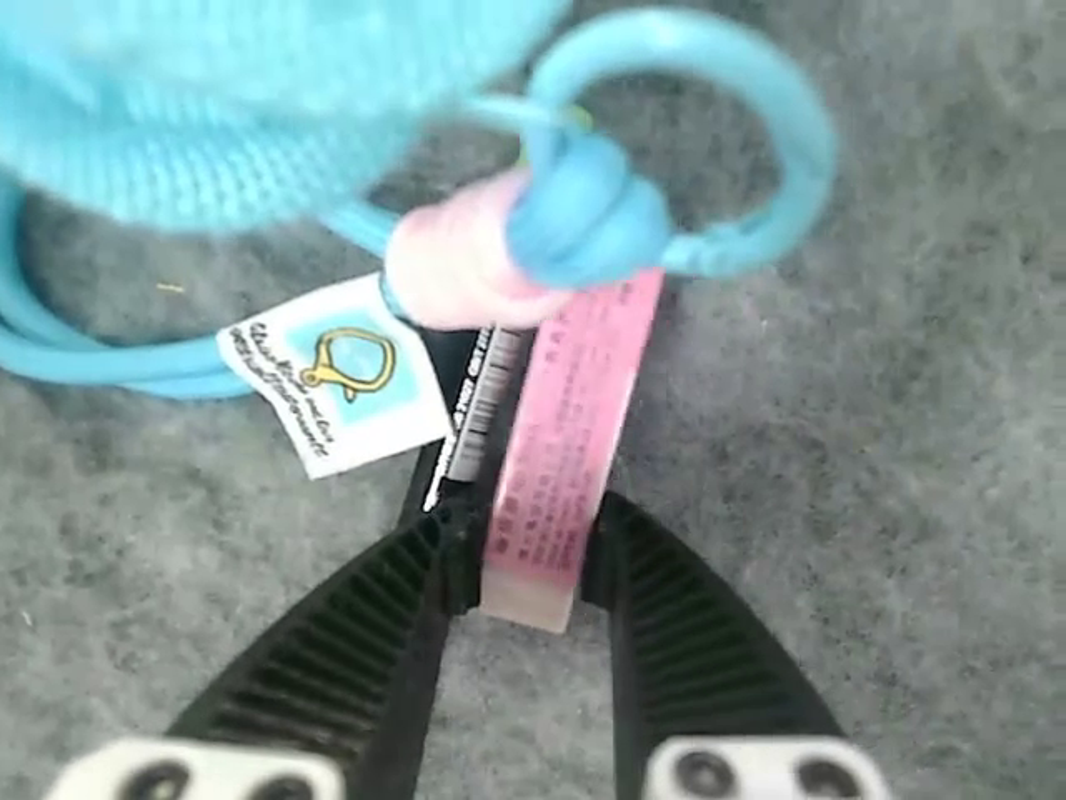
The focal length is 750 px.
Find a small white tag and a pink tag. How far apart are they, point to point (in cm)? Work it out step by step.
Small white tag: pixel (345, 375), depth: about 11.9 cm
Pink tag: pixel (590, 345), depth: about 11.1 cm
Difference in the image plane: about 3.9 cm
Depth difference = 11.9 - 11.1 = 0.8 cm
Distance = sqrt(difference in the image plane^2 + depth difference^2) = sqrt(3.9^2 + 0.8^2) = 4.0 cm
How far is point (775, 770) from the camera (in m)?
0.073
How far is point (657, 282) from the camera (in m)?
0.113
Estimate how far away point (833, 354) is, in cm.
12.9
